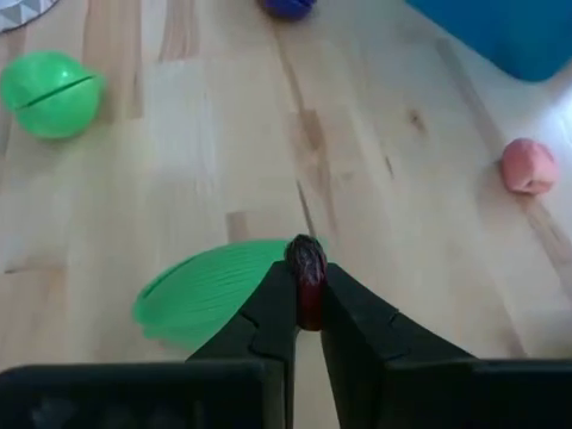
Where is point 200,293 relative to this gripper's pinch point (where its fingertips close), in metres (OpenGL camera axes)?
(-0.043, -0.014, -0.049)

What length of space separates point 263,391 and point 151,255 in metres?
0.186

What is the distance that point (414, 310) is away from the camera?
0.195 metres

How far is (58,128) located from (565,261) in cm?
29.0

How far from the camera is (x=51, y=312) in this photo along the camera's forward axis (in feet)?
0.637

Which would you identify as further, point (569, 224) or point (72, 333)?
point (569, 224)

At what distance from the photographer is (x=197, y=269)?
0.165 meters

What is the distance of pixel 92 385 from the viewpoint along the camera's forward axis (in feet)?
0.111

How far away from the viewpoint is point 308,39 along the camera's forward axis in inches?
11.11

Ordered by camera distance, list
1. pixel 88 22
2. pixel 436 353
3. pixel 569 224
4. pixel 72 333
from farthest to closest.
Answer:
1. pixel 88 22
2. pixel 569 224
3. pixel 72 333
4. pixel 436 353

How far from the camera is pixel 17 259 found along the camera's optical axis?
0.207m

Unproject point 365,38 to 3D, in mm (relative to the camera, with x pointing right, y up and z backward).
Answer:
(57, 128, -283)

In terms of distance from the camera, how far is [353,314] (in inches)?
2.93

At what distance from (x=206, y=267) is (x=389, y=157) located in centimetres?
13.2

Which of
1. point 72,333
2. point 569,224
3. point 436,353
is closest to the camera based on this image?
point 436,353

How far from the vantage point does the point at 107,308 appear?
19.5 cm

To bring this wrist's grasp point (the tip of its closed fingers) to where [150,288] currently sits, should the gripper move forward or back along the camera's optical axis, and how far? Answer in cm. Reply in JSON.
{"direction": "forward", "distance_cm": 6.5}

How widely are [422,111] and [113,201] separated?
0.652 feet

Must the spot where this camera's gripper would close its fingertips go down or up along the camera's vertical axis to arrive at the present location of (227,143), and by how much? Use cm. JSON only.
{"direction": "up", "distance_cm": 6.2}

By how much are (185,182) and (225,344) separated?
177 millimetres

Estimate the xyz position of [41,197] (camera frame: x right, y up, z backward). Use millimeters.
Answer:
(-144, 10, -224)

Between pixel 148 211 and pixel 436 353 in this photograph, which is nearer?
pixel 436 353

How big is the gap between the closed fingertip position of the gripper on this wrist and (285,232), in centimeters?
10.5

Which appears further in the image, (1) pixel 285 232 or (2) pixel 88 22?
(2) pixel 88 22

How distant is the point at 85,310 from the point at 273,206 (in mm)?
112

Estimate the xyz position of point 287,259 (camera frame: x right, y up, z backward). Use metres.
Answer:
(0.000, -0.012, -0.104)

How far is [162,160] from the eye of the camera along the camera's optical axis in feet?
0.772
